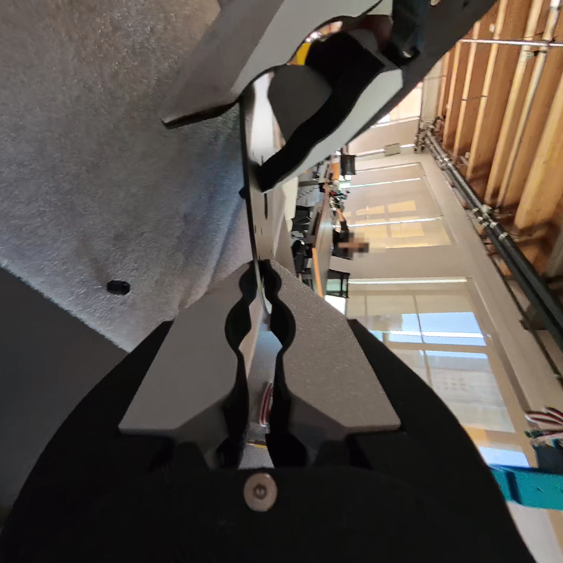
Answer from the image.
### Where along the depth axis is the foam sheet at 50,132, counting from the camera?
0.106 metres.

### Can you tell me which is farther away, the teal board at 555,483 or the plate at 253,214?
The teal board.

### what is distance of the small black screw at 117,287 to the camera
0.127 metres.

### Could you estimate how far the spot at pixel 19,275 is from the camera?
0.094 metres.

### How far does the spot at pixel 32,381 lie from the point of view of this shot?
0.097 metres.

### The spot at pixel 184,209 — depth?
0.186 metres.

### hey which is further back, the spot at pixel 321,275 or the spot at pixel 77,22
The spot at pixel 321,275.

